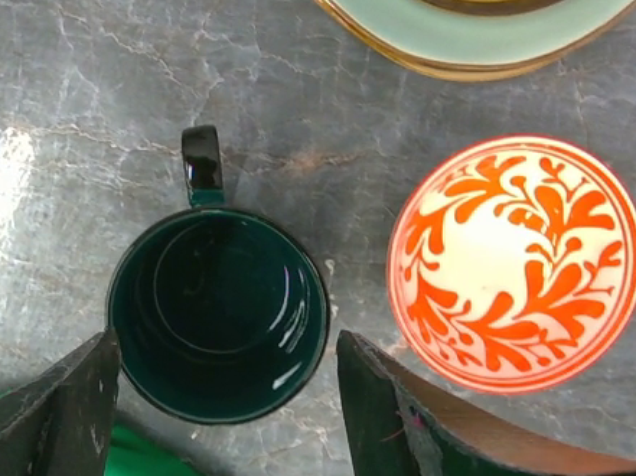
> Does dragging the dark green ceramic mug leftward take it away from the middle of the image?
yes
> Suppose the robot wants the dark green ceramic mug dead centre in its view. Should it rotate the camera left or right?
left
